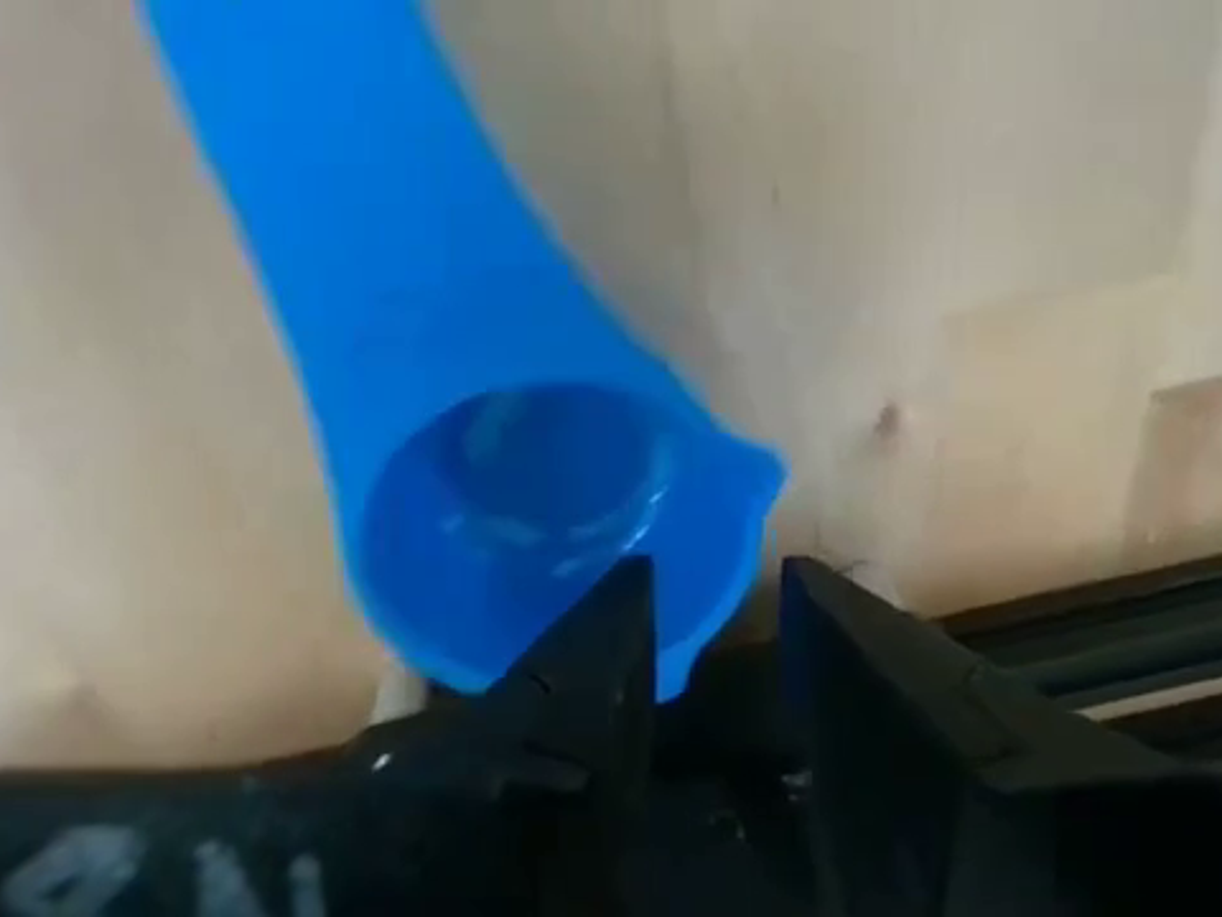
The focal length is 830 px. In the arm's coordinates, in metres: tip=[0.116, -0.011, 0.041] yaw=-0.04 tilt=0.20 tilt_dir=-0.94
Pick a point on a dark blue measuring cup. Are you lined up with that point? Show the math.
Dark blue measuring cup: at (528, 457)
Where the gripper would land: (675, 436)
Gap right in the image ≈ -0.027 m
Gap up in the image ≈ -0.003 m
Image right, in the arm's axes = (cos(yaw), sin(yaw)) = (cos(-0.04), sin(-0.04)) = (0.999, -0.040)
Image up, in the arm's axes = (-sin(yaw), cos(yaw)) = (0.040, 0.999)
Move = gap right × image right + gap up × image up = -0.027 × (0.999, -0.040) + (-0.003) × (0.040, 0.999) = (-0.027, -0.002) m
Goal = tip + move = (0.116, -0.011) + (-0.027, -0.002) = (0.089, -0.013) m
Distance to move = √((-0.027)² + (-0.002)²) = 0.027 m
Lined up (within 0.02 m)? 0.027 ≥ 0.02, so no
